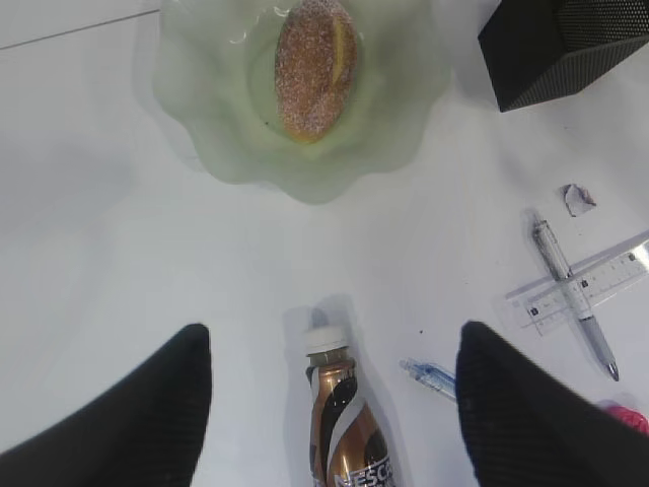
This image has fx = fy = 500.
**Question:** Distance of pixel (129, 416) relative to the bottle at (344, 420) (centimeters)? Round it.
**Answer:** 29

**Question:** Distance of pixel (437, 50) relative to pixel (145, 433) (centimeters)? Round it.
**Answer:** 36

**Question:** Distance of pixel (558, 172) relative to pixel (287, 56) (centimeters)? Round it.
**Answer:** 25

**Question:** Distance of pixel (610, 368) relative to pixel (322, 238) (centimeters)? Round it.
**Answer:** 25

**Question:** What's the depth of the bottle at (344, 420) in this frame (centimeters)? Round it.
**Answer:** 35

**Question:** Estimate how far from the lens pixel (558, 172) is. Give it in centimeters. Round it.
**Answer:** 43

